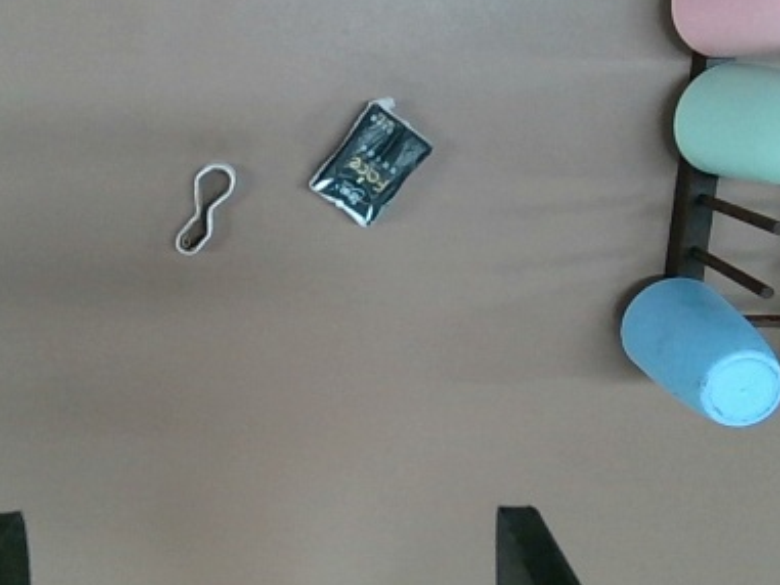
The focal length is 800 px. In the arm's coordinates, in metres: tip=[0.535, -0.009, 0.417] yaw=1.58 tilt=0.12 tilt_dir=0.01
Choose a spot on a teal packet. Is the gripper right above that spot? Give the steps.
Teal packet: at (381, 152)
Spot straight below the gripper: (294, 178)
Error right in the picture ~ 0.060 m
Error up in the picture ~ 0.020 m
Picture right, in the arm's axes = (cos(yaw), sin(yaw)) = (cos(1.58), sin(1.58)) = (-0.009, 1.000)
Picture up, in the arm's axes = (-sin(yaw), cos(yaw)) = (-1.000, -0.009)
Move = error right * picture right + error up * picture up = 0.060 * (-0.009, 1.000) + 0.020 * (-1.000, -0.009) = (-0.021, 0.060) m
Goal = tip + move = (0.535, -0.009) + (-0.021, 0.060) = (0.514, 0.051) m
Length of the move = sqrt((-0.021)**2 + 0.060**2) = 0.064 m
Lined up (within 0.02 m)? 0.064 >= 0.02, so no
